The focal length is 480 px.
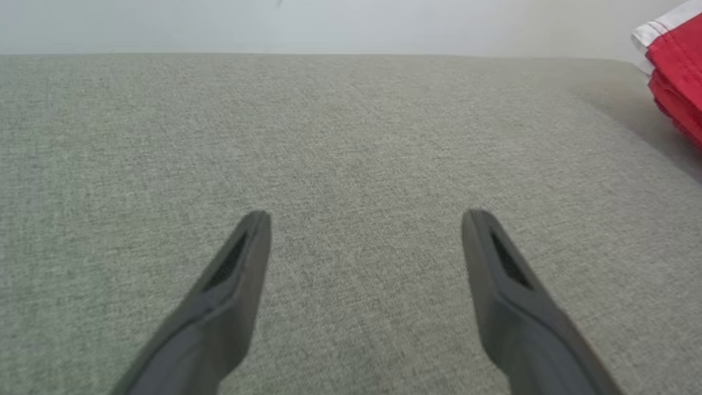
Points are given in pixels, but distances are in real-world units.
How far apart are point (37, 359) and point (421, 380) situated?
0.100 metres

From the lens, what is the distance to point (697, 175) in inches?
12.73

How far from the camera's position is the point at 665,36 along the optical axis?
34.6 centimetres

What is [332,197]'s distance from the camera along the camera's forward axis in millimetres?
194

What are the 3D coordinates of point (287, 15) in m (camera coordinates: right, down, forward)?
(-0.066, -0.189, 0.502)

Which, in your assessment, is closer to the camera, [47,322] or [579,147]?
[47,322]

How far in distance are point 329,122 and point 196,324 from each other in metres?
0.186

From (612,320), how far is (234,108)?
194 mm

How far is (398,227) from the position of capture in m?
0.188

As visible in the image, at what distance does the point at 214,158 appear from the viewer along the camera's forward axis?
0.650 ft

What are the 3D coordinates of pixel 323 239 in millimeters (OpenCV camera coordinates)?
(-10, 15, 172)

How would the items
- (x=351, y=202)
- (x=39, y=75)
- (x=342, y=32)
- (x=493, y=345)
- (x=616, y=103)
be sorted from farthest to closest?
(x=342, y=32), (x=616, y=103), (x=39, y=75), (x=351, y=202), (x=493, y=345)

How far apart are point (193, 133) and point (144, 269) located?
0.282ft

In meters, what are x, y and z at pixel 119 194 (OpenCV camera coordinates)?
(-0.081, -0.001, 0.166)

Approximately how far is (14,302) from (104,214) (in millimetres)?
41

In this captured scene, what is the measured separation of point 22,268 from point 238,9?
40.4 cm

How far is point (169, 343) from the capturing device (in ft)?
0.241

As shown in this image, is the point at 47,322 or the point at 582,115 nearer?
the point at 47,322

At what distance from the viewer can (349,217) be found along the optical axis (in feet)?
0.610

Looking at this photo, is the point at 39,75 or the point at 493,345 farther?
the point at 39,75

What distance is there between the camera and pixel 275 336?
0.135 m

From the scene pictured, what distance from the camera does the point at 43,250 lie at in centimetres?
13.9

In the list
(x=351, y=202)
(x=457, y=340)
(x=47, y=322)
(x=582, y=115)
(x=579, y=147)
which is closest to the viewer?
(x=47, y=322)
